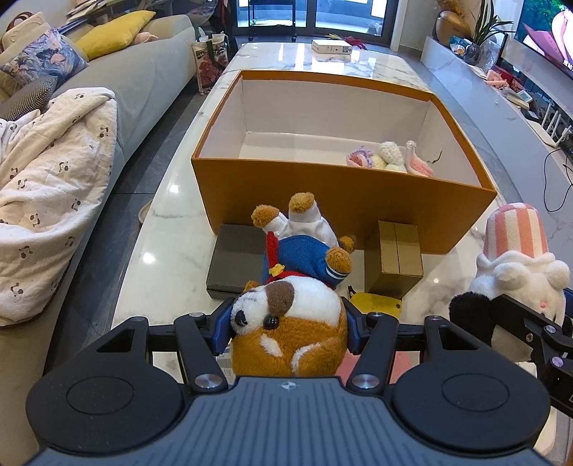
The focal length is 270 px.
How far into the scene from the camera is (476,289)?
14.1cm

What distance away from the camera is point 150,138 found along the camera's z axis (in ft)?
3.448

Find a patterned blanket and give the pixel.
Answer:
(50, 200)

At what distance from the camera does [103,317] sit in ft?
2.015

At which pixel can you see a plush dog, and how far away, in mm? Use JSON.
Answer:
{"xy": [290, 322], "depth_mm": 103}

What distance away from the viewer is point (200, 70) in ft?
3.899

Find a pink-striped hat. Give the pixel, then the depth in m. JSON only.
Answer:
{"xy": [515, 258], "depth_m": 0.122}

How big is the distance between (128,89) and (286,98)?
0.737 m

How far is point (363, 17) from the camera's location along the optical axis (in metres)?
2.094

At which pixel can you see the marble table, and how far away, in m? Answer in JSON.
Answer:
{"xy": [172, 229], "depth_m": 0.312}

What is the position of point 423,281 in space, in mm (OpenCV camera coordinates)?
(156, 49, 278)

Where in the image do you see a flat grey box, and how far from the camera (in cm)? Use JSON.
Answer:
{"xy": [232, 258], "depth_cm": 25.4}

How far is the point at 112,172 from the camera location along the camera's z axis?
690mm

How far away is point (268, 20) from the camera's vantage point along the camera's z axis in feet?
6.567

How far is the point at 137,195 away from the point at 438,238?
948 millimetres

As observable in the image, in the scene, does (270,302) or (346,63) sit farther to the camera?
(346,63)

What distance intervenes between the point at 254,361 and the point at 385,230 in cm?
18.9

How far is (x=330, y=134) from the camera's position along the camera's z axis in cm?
40.6

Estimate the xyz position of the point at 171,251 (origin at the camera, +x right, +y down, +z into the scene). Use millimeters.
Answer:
(-137, 14, 294)

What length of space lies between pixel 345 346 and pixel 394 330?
29mm

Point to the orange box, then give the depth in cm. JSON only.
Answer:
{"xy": [344, 200], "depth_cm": 23.6}

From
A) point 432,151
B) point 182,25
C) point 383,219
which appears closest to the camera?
point 383,219
